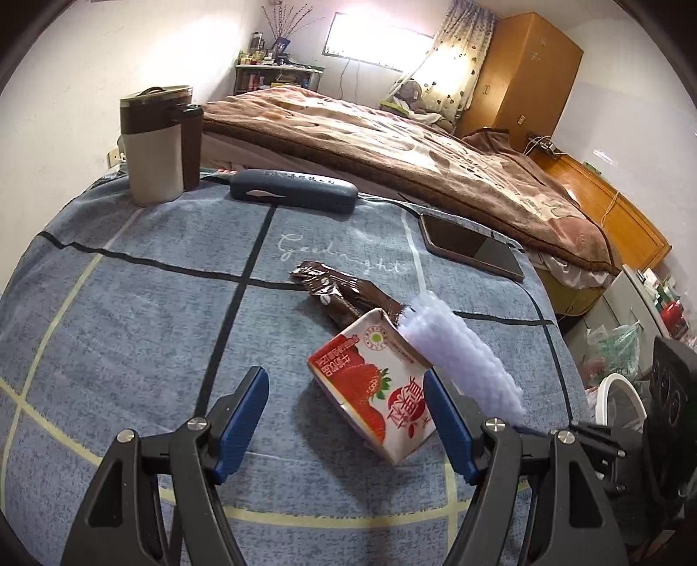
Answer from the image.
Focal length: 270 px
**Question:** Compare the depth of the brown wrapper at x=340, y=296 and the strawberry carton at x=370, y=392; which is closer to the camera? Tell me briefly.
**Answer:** The strawberry carton.

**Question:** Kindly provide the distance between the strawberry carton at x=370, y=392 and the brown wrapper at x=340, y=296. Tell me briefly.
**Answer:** Roughly 8.2 cm in a straight line.

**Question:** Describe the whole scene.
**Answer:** A black gripper with two fingers reaches over a table covered with a blue-grey cloth patterned with dark and yellowish lines. On the cloth are a small carton with strawberries on it, a shiny brown wrapper, a piece of pale foam netting, a phone, a dark elongated case and a mug with a dark lid and handle. Behind the table is a bed with a brown patterned blanket, with a bright window, a curtain and a wooden wardrobe further back.

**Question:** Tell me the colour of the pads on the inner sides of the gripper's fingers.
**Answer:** The pads on the gripper's fingers are blue.

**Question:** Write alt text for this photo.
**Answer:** A two-fingered gripper is poised near a small drink carton on a cloth-covered table in a bedroom.

